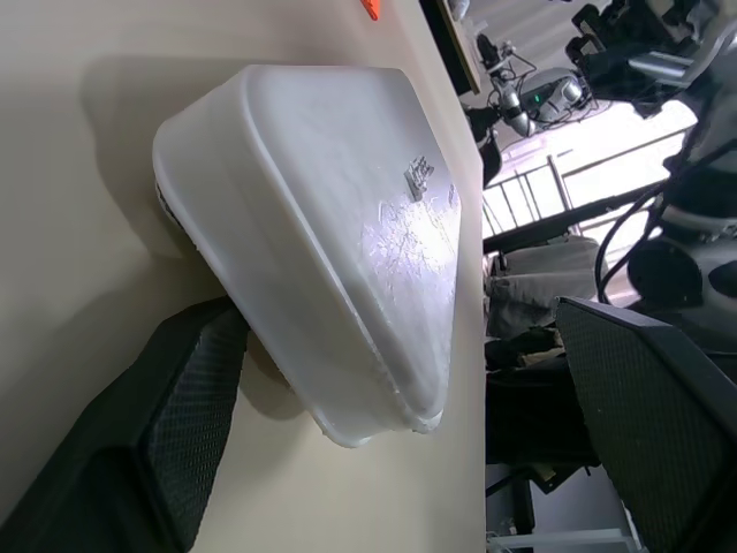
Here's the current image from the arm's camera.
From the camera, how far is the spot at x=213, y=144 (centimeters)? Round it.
7 centimeters
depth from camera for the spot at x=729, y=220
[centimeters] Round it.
31 centimeters
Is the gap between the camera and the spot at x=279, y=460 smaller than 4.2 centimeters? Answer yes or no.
no
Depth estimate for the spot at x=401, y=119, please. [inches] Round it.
6 inches
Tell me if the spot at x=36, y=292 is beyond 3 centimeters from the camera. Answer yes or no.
yes
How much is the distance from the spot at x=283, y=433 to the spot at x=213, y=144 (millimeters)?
63 millimeters
